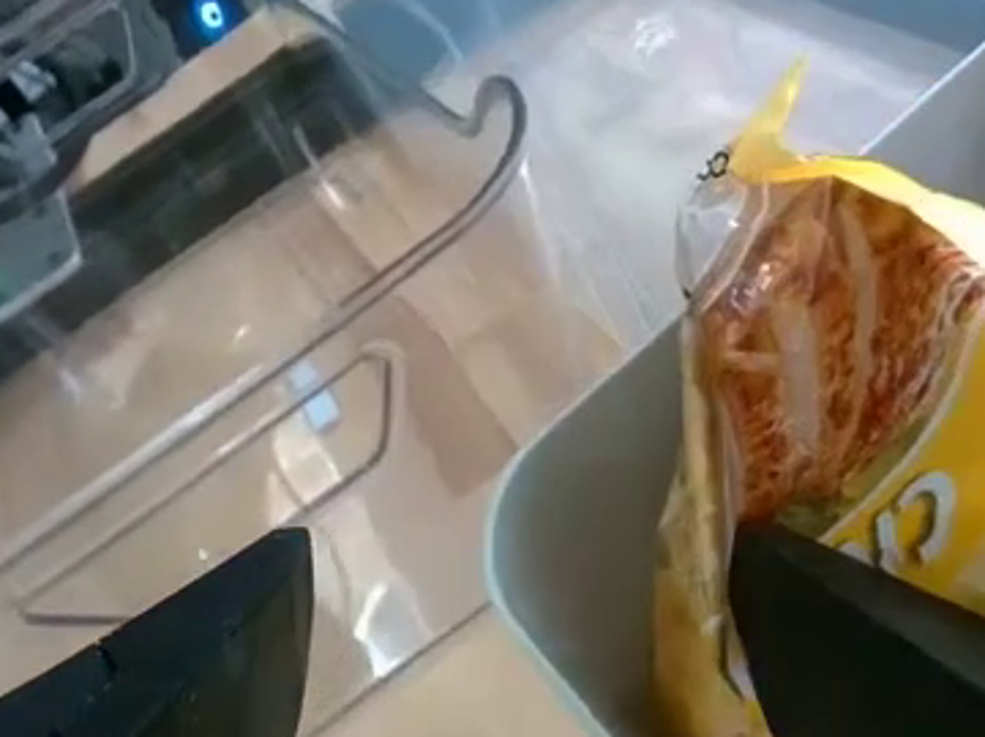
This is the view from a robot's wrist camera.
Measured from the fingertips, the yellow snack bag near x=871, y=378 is 4.3 cm away.
